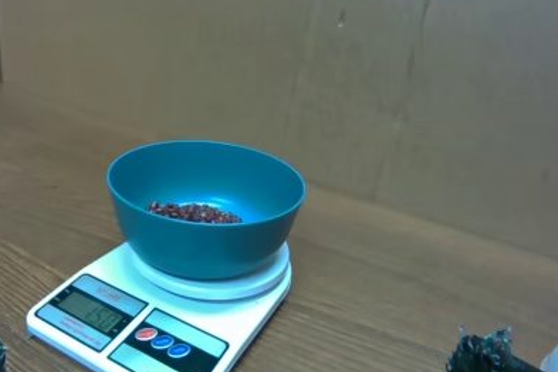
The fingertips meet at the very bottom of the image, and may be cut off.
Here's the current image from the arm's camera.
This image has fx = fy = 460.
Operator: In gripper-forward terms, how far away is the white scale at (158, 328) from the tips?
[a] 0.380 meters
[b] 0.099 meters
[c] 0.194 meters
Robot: [c]
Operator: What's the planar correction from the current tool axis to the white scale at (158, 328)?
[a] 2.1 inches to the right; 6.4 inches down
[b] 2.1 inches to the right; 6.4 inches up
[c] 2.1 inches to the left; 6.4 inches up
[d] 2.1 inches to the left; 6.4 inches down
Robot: [d]
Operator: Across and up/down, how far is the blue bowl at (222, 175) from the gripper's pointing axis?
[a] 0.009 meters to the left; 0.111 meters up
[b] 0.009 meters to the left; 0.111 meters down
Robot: [b]
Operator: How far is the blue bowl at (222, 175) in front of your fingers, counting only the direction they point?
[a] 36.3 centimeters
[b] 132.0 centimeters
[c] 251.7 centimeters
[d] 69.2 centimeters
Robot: [a]
